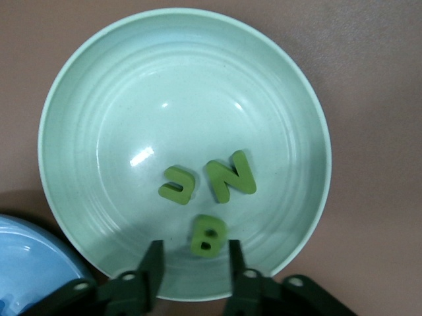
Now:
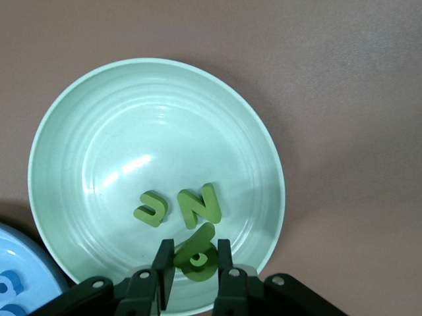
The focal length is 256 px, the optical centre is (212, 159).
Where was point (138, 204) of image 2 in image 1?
[163, 181]
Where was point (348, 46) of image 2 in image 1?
out of view
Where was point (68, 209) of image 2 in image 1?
[86, 194]
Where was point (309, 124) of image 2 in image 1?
[347, 74]
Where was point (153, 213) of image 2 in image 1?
[181, 189]
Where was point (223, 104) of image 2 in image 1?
[251, 57]
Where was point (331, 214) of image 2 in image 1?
[377, 172]
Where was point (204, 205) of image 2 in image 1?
[237, 175]
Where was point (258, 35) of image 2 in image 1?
out of view
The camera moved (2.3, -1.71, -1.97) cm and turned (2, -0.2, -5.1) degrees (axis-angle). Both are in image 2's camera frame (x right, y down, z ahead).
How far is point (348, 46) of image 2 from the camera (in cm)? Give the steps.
Same point in image 1: out of view, so can't triangulate
Depth ≈ 18.2 cm
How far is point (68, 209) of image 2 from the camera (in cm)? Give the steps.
Same point in image 1: (86, 194)
Lens distortion: small
With the camera's turn undone = (86, 194) rotated by (-2, 0.2, 5.1) degrees = (84, 192)
Disparity in y = 192 - 209 = -17 px
Pixels from centre = 192 - 159 = 33 px
Depth = (focal length * move down - pixels from centre * move ahead) / disparity = (256 * (-1.71) - 33 * (-1.97)) / (-17) = (-437.76 - (-65.01)) / (-17) = -372.75 / (-17) = 21.9 cm
